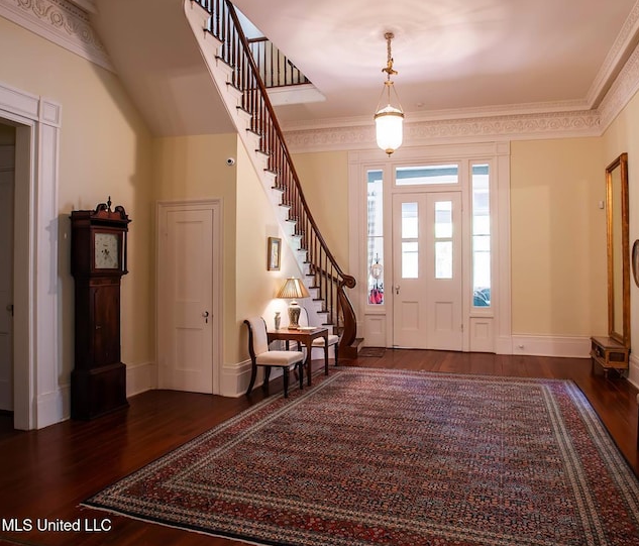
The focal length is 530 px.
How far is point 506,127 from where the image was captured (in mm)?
8051

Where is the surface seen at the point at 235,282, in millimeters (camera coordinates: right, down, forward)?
(-873, 95, 5479)

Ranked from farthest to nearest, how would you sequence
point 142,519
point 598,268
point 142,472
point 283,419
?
point 598,268
point 283,419
point 142,472
point 142,519

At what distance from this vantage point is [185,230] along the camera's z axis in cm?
569

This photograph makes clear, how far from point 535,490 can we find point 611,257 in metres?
5.01

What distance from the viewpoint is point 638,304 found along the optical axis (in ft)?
19.2

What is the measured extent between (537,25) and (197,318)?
4.61 m

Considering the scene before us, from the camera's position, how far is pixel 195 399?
17.6ft

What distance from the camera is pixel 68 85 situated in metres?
4.63

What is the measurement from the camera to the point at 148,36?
15.4 ft

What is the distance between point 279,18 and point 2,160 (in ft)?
9.71

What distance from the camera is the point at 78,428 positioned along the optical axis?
4.34 m

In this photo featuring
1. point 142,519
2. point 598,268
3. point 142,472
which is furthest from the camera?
point 598,268

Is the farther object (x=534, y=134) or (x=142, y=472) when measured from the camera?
(x=534, y=134)

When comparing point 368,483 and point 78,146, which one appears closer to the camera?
point 368,483

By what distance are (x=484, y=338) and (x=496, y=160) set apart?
2.76 metres

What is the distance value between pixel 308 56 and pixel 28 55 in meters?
3.00

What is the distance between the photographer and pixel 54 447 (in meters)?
3.87

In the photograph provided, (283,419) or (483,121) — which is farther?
(483,121)

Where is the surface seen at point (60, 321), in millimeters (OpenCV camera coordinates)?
(-2245, 420, 4553)

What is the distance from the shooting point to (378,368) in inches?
269

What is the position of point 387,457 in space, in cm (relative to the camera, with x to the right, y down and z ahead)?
(48, 130, 370)

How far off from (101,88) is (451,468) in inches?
178
